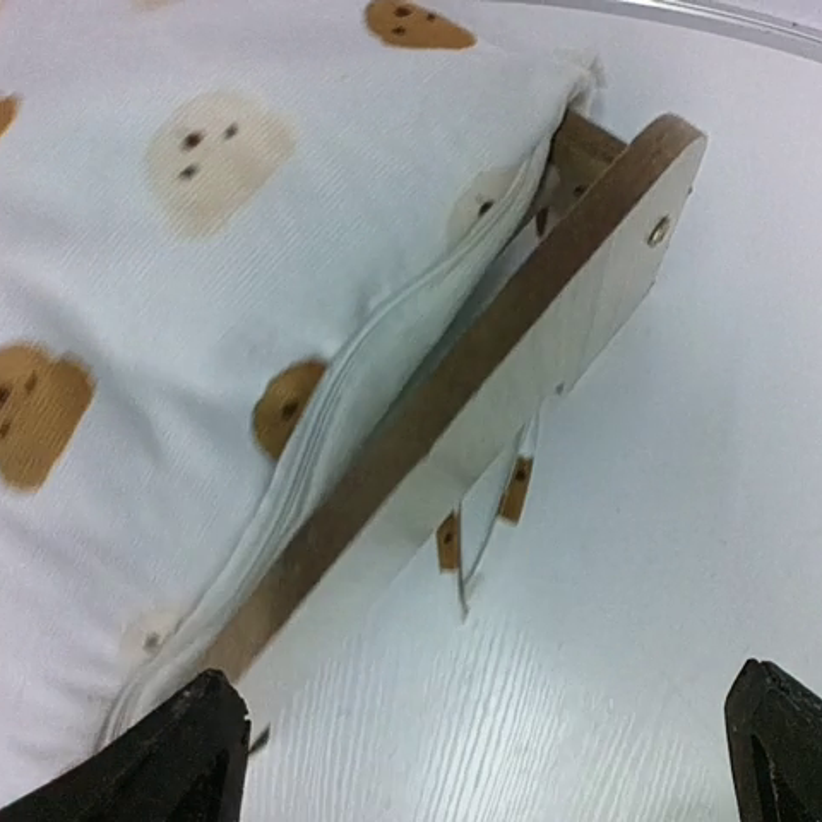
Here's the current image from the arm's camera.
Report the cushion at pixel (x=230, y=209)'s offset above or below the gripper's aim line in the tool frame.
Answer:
Up: 0.08 meters
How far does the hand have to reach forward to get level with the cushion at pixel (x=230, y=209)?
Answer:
~0.08 meters
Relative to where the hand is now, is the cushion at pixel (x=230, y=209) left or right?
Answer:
Left
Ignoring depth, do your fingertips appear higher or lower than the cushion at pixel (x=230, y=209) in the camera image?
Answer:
Lower
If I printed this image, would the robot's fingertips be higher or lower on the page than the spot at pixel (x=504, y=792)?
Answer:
Higher
